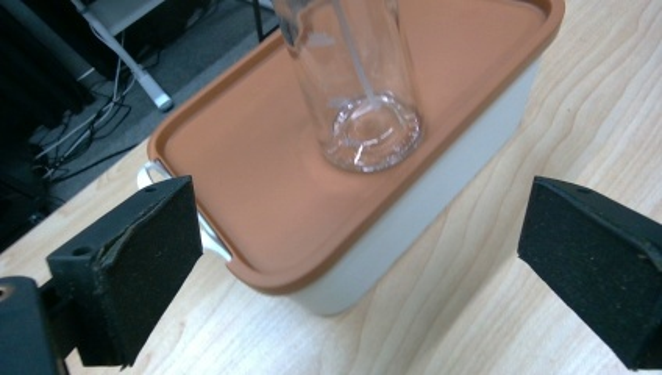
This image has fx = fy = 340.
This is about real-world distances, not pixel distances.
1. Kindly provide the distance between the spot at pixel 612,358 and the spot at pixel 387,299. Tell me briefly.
approx 12.7 centimetres
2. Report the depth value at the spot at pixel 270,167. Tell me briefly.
Roughly 21.1 centimetres.
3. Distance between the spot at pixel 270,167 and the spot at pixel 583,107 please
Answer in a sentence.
That's roughly 25.6 centimetres.
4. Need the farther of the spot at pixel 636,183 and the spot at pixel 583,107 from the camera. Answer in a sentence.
The spot at pixel 583,107 is deeper.
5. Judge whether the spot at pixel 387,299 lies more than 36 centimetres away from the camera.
no
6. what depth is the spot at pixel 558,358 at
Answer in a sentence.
The camera is 19.1 centimetres from the spot at pixel 558,358.
